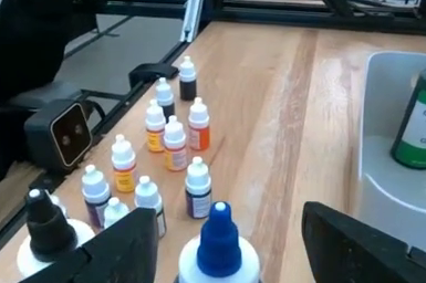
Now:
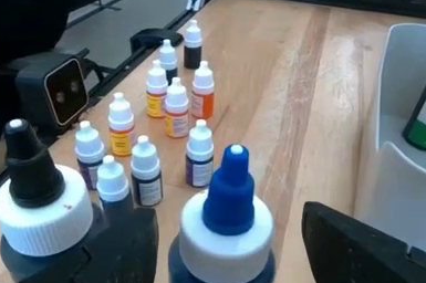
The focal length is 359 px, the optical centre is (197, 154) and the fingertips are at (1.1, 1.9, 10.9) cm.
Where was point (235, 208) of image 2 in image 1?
[223, 254]
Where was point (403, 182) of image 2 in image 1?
[382, 211]
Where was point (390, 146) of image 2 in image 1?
[368, 179]
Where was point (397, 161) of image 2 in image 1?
[375, 194]
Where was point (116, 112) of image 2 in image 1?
[118, 153]
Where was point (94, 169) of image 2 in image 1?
[101, 209]
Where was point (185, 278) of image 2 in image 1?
out of view
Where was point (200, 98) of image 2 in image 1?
[197, 132]
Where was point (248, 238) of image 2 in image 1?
[237, 278]
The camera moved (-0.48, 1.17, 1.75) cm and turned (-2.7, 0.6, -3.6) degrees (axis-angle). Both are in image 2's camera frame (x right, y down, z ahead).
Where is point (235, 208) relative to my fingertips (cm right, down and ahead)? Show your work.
Same point in image 1: (223, 254)
Lens distortion: small
With the camera's turn undone = (223, 254) rotated by (2.7, -0.6, 3.6) degrees = (213, 237)
Parallax in y = 237 - 208 = 29 px
Pixels from centre = 237 - 154 = 83 px
Depth = (focal length * move down - pixels from centre * move ahead) / parallax = (359 * 1.17 - 83 * 1.75) / 29 = (420.03 - 145.25) / 29 = 274.78 / 29 = 9.5 cm
Right of the camera = (x - centre x) * depth / focal length = (235 - 197) * 9.5 / 359 = 1.0 cm
Down from the camera = (y - centre y) * depth / focal length = (208 - 154) * 9.5 / 359 = 1.4 cm
Offset = (right, down, depth) - fingertips = (1.0, 1.4, 9.5) - (1.1, 1.9, 10.9) = (-0.1, -0.5, -1.4) cm
Would closing now pinch that exact spot? yes
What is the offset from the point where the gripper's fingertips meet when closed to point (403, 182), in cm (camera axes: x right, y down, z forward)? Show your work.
Same point in image 1: (382, 211)
Lens distortion: small
With the camera's turn undone = (382, 211) rotated by (2.7, -0.6, 3.6) degrees = (373, 205)
Parallax in x = 373 - 403 = -30 px
Pixels from centre = 373 - 197 = 176 px
Depth = (focal length * move right - pixels from centre * move ahead) / parallax = (359 * (-0.48) - 176 * 1.75) / (-30) = (-172.32 - 308) / (-30) = -480.32 / (-30) = 16.0 cm
Right of the camera = (x - centre x) * depth / focal length = (403 - 197) * 16.0 / 359 = 9.2 cm
Down from the camera = (y - centre y) * depth / focal length = (182 - 154) * 16.0 / 359 = 1.2 cm
Offset = (right, down, depth) - fingertips = (9.2, 1.2, 16.0) - (1.1, 1.9, 10.9) = (8.1, -0.7, 5.1) cm
Would closing now pinch that exact spot? no
